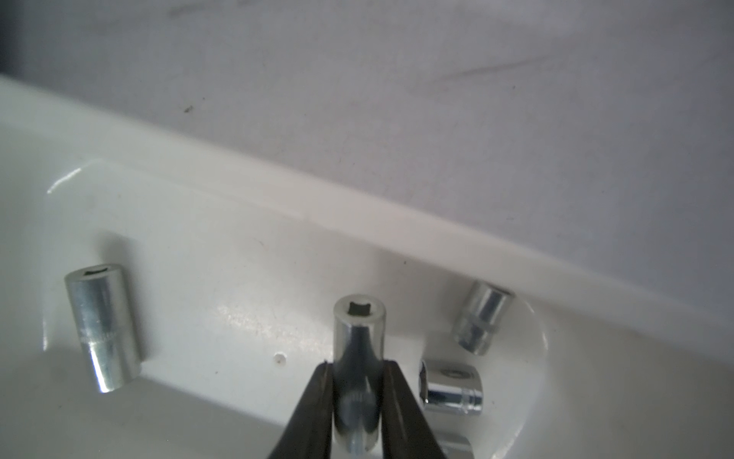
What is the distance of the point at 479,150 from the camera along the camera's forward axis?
94 millimetres

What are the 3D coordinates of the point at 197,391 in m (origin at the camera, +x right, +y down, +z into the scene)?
(-0.075, 0.071, 0.120)

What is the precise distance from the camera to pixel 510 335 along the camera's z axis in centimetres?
10.4

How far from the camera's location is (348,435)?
8.2 cm

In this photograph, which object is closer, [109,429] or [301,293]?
[301,293]

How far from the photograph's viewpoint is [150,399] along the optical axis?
0.406 feet

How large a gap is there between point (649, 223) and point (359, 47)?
0.401 feet

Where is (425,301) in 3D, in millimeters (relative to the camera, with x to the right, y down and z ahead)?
(27, 27, 103)

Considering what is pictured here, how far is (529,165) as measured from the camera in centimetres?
9.4

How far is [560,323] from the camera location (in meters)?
0.10

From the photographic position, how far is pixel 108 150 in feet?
0.33

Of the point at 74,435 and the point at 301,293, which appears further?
the point at 74,435

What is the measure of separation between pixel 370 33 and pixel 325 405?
11.3 centimetres

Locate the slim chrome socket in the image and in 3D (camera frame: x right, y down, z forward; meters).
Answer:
(359,330), at (0.000, 0.028, 0.076)

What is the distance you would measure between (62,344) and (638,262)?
0.817 feet

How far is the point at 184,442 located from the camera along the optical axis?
5.01 inches

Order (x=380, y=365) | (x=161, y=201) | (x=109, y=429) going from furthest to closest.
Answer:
(x=109, y=429) → (x=161, y=201) → (x=380, y=365)

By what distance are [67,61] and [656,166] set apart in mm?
219
